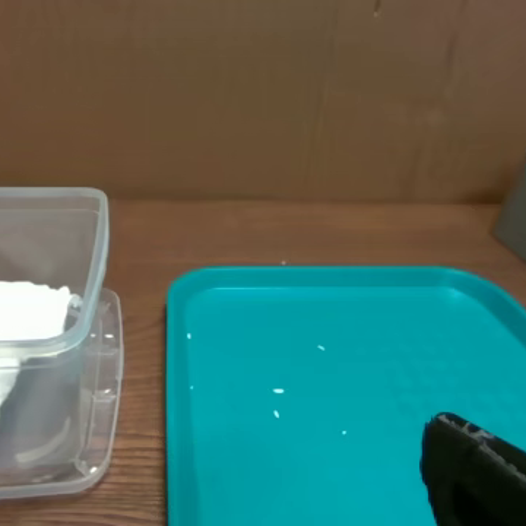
[request] Along the gripper's pointing direction, how far is the fingertip plane from the teal serving tray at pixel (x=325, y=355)?
[reply] 22.2 cm
[request] Is the tool tip left of the teal serving tray? Return a boolean.
[reply] true
